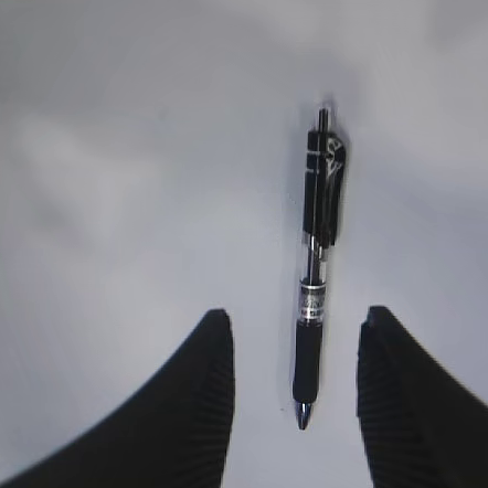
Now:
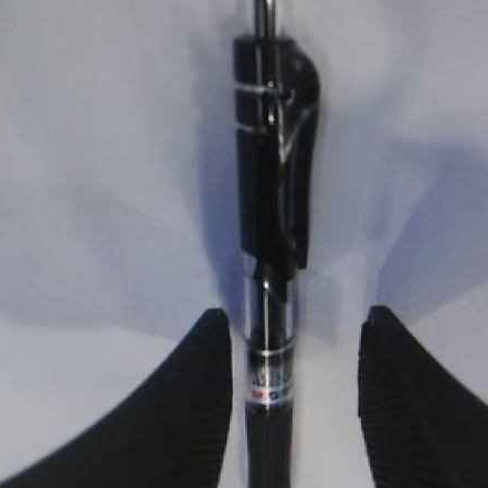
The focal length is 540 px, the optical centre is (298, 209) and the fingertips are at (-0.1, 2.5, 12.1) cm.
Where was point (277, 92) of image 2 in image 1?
[326, 154]
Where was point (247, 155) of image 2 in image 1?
[310, 183]
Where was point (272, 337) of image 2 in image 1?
[313, 278]
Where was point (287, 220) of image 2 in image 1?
[326, 218]
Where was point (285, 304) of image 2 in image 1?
[322, 262]
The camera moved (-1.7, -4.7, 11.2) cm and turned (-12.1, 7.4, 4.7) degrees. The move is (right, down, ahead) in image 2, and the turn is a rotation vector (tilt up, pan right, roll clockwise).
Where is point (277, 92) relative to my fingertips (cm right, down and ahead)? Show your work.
Match in image 1: (326, 154)
Lens distortion: small
Without the rotation = (326, 154) rotated by (12.1, -7.4, -4.7) degrees = (246, 35)
Parallax in y = 35 - 92 = -57 px
Pixels from centre = 35 - 209 = -174 px
Depth = (focal length · move down - pixels from centre · move ahead) / parallax = (540 · (-4.7) - (-174) · 11.2) / (-57) = (-2538 - (-1948.8)) / (-57) = -589.2 / (-57) = 10.3 cm
Right of the camera = (x - centre x) · depth / focal length = (277 - 298) · 10.3 / 540 = -0.4 cm
Down from the camera = (y - centre y) · depth / focal length = (92 - 209) · 10.3 / 540 = -2.2 cm
Offset = (right, down, depth) - fingertips = (-0.4, -2.2, 10.3) - (-0.1, 2.5, 12.1) = (-0.3, -4.7, -1.8) cm
Between the fingers? no
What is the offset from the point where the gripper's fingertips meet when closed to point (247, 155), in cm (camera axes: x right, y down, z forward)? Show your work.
Match in image 1: (310, 183)
Lens distortion: small
Without the rotation = (310, 183) rotated by (12.1, -7.4, -4.7) degrees = (232, 67)
Parallax in y = 67 - 155 = -88 px
Pixels from centre = 67 - 209 = -142 px
Depth = (focal length · move down - pixels from centre · move ahead) / parallax = (540 · (-4.7) - (-142) · 11.2) / (-88) = (-2538 - (-1590.4)) / (-88) = -947.6 / (-88) = 10.8 cm
Right of the camera = (x - centre x) · depth / focal length = (247 - 298) · 10.8 / 540 = -1.0 cm
Down from the camera = (y - centre y) · depth / focal length = (155 - 209) · 10.8 / 540 = -1.1 cm
Offset = (right, down, depth) - fingertips = (-1.0, -1.1, 10.8) - (-0.1, 2.5, 12.1) = (-0.9, -3.6, -1.3) cm
Between the fingers? no
